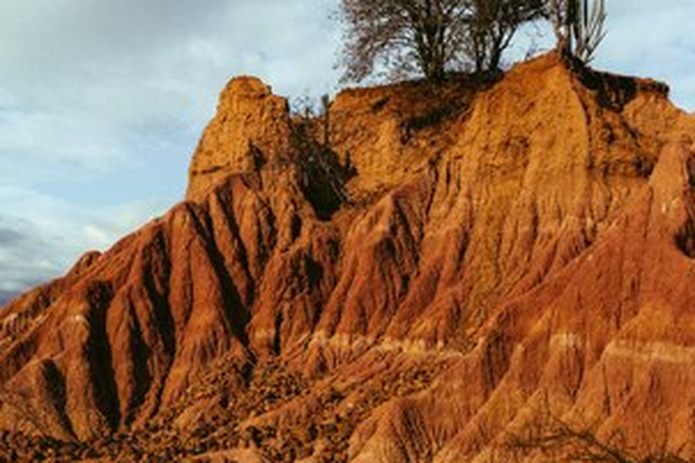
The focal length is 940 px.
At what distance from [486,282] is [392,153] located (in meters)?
11.2

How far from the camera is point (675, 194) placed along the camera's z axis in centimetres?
3186

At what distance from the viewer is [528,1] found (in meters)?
51.0

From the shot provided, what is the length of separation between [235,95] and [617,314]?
26.6m

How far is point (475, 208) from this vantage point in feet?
130

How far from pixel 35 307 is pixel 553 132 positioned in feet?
85.7

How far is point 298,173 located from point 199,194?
220 inches

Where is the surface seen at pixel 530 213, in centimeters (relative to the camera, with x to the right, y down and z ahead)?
(729, -73, 3781)

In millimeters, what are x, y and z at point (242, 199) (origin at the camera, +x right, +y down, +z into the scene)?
(-5021, -1543, 44871)

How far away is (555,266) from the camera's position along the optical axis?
35025 millimetres

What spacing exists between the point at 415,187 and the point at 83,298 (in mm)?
15327

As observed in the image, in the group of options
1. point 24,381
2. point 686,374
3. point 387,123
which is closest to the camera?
point 686,374

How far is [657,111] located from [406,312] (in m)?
14.6

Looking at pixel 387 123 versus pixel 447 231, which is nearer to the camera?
pixel 447 231

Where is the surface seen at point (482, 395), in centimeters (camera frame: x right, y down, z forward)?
(423, 515, 2972)

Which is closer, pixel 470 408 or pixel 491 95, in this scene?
pixel 470 408

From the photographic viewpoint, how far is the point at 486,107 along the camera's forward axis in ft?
135

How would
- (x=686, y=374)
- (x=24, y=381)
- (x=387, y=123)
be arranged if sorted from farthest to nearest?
(x=387, y=123) → (x=24, y=381) → (x=686, y=374)

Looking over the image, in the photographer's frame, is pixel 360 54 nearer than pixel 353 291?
No

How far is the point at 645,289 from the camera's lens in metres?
29.8

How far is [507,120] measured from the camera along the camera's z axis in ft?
132

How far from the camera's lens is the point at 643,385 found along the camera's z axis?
91.0 feet

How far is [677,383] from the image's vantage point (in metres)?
27.4
